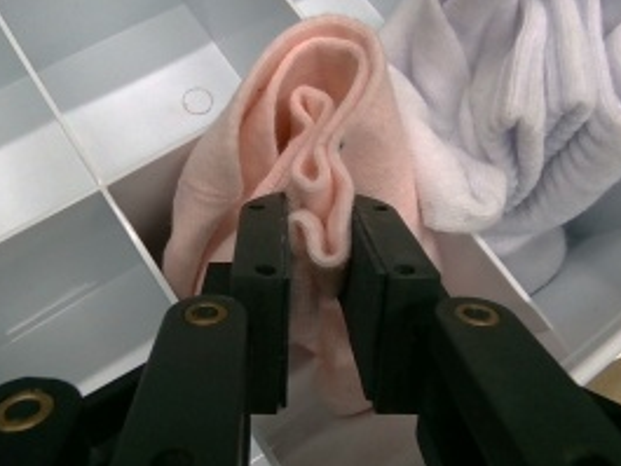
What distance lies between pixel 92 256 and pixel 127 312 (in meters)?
0.03

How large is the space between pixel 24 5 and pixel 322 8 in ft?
0.34

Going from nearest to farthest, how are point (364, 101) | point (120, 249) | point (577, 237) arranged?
point (364, 101) → point (120, 249) → point (577, 237)

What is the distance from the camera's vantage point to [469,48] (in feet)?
0.37

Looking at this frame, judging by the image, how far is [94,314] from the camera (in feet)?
0.48

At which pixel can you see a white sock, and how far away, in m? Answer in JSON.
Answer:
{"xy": [535, 87], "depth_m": 0.104}

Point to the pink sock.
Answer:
(277, 144)

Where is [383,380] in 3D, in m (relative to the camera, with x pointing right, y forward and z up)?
(0.011, 0.078, -0.023)

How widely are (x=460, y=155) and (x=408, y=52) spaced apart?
0.03m

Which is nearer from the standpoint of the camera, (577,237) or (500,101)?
(500,101)

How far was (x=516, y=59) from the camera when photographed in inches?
4.17

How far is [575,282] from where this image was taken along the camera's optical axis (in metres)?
0.14

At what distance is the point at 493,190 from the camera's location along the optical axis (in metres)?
0.11

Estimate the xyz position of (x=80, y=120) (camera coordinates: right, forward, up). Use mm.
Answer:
(-77, 167, 38)

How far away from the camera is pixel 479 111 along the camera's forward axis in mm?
110

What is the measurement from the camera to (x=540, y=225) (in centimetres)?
12.5

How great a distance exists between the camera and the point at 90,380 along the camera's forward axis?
0.14m

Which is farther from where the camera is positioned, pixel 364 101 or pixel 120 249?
pixel 120 249
